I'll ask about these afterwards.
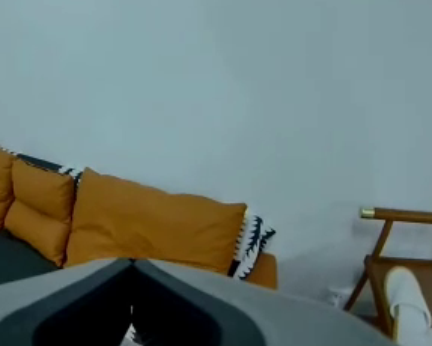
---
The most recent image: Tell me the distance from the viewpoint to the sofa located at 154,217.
Approx. 23 inches.
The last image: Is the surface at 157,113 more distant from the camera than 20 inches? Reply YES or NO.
YES.
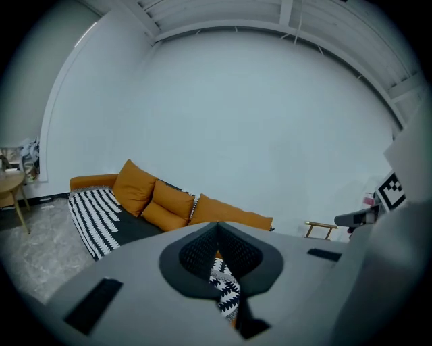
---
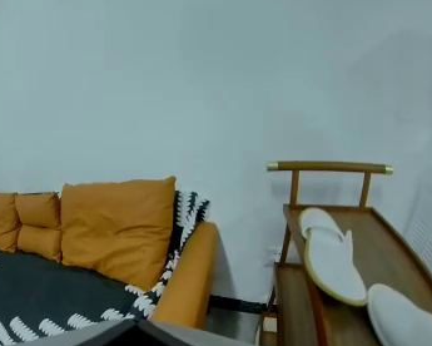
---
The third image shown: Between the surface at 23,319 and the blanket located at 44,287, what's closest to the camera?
The surface at 23,319.
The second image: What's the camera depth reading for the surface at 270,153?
Approx. 27 inches.
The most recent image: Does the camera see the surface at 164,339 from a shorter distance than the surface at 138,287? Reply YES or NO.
YES.
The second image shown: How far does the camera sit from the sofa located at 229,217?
Approx. 24 inches.
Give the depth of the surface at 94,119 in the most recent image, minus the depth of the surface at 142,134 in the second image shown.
-10 inches.
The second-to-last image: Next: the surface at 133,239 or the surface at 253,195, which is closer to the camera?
The surface at 133,239.
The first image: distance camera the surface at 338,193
Approx. 25 inches.
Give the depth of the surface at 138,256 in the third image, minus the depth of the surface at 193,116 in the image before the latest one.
-11 inches.
